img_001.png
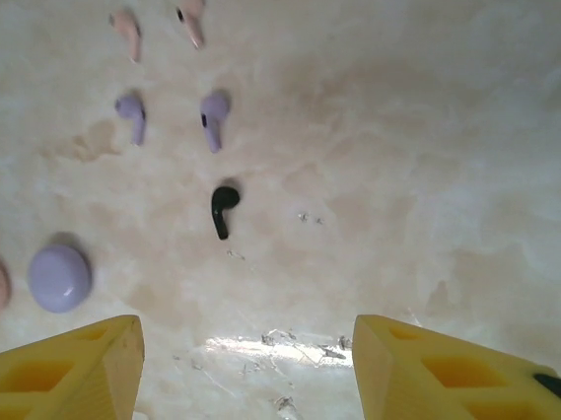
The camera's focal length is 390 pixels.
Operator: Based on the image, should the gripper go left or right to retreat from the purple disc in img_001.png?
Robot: Right.
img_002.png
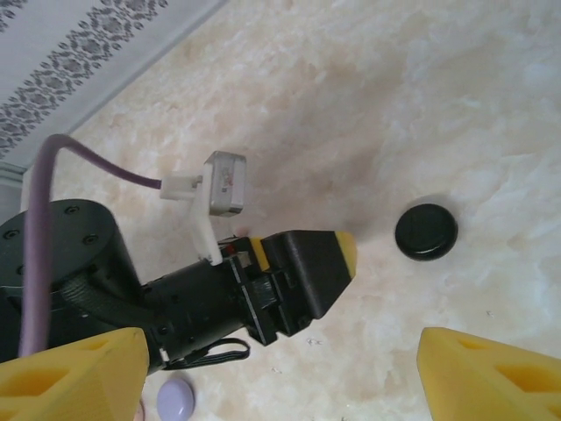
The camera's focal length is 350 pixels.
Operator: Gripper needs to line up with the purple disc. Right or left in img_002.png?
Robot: Left.
